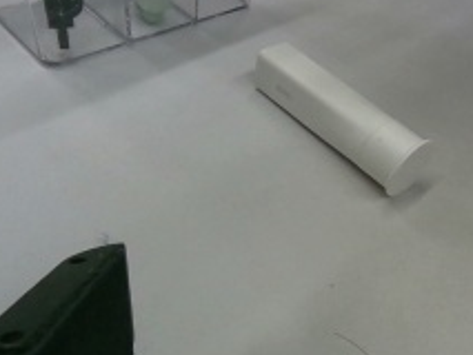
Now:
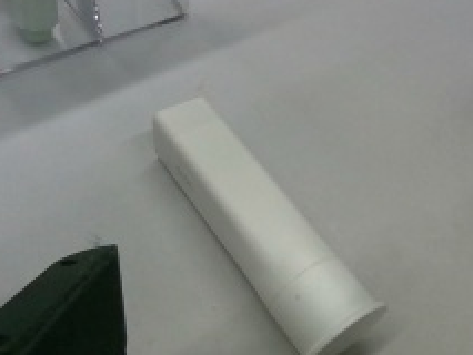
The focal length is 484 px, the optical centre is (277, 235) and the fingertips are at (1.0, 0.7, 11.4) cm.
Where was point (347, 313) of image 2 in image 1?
[408, 146]
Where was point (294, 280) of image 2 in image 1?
[373, 133]
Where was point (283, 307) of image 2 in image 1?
[367, 152]
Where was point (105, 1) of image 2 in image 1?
out of view
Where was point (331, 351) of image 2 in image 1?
[406, 180]
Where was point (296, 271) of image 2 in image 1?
[374, 128]
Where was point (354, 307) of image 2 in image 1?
[411, 143]
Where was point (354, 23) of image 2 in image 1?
[368, 8]
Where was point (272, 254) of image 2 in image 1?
[357, 120]
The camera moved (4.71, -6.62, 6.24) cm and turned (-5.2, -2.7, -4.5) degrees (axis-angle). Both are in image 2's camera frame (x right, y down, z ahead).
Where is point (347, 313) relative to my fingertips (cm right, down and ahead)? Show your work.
Same point in image 1: (408, 146)
Lens distortion: small
Without the rotation = (408, 146) rotated by (5.2, 2.7, 4.5) degrees = (444, 110)
Shift in y = 110 − 313 = -203 px
Pixels from centre = 110 − 235 = -125 px
Depth = (focal length × move down − pixels from centre × move ahead) ÷ shift = (484 × (-6.62) − (-125) × 6.24) ÷ (-203) = (-3204.08 − (-780)) ÷ (-203) = -2424.08 ÷ (-203) = 11.9 cm
Right of the camera = (x − centre x) × depth ÷ focal length = (347 − 277) × 11.9 ÷ 484 = 1.7 cm
Down from the camera = (y − centre y) × depth ÷ focal length = (313 − 235) × 11.9 ÷ 484 = 1.9 cm
From the fingertips = (right, down, depth) − fingertips = (1.7, 1.9, 11.9) − (1.0, 0.7, 11.4) = (0.7, 1.2, 0.5) cm
Between the fingers? maybe
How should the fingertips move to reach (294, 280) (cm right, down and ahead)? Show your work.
Same point in image 1: (373, 133)
Lens distortion: small
Without the rotation = (373, 133) rotated by (5.2, 2.7, 4.5) degrees = (409, 94)
Shift in y = 94 − 280 = -186 px
Pixels from centre = 94 − 235 = -141 px
Depth = (focal length × move down − pixels from centre × move ahead) ÷ shift = (484 × (-6.62) − (-141) × 6.24) ÷ (-186) = (-3204.08 − (-879.84)) ÷ (-186) = -2324.24 ÷ (-186) = 12.5 cm
Right of the camera = (x − centre x) × depth ÷ focal length = (294 − 277) × 12.5 ÷ 484 = 0.4 cm
Down from the camera = (y − centre y) × depth ÷ focal length = (280 − 235) × 12.5 ÷ 484 = 1.2 cm
From the fingertips = (right, down, depth) − fingertips = (0.4, 1.2, 12.5) − (1.0, 0.7, 11.4) = (-0.6, 0.5, 1.1) cm
Between the fingers? maybe
